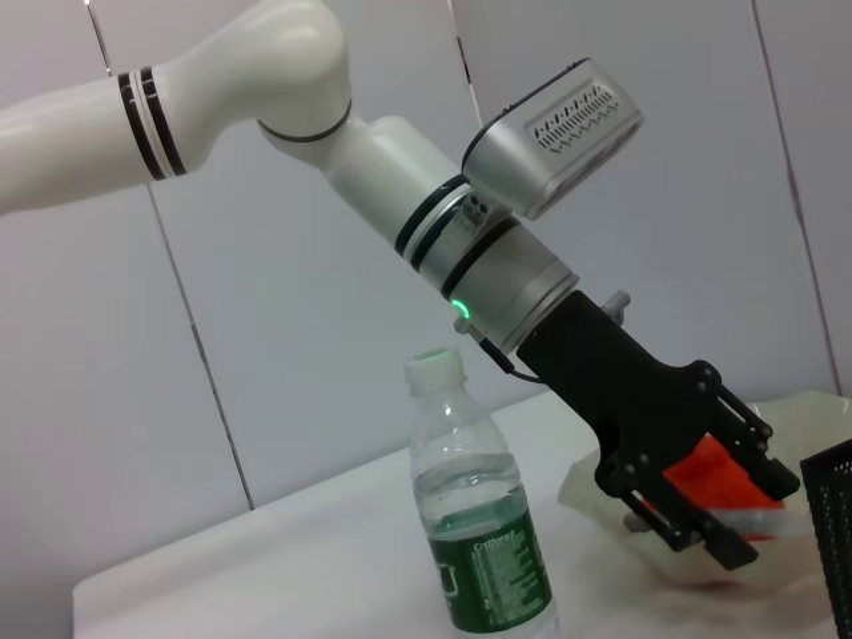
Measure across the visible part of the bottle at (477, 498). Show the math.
True size ≈ 5.8 cm
Opposite edges: (420, 515), (522, 485)
Size in pixels = √((522 − 420)² + (515 − 485)²) = 106 px
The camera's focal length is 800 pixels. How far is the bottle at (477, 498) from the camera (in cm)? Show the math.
Depth = focal length × true size / size in pixels = 800 × 5.8 / 106 = 43.8 cm
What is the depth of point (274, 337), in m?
0.878
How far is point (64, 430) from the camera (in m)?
0.795
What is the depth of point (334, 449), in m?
0.910
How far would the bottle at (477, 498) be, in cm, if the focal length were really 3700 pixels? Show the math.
Depth = focal length × true size / size in pixels = 3700 × 5.8 / 106 = 202.5 cm
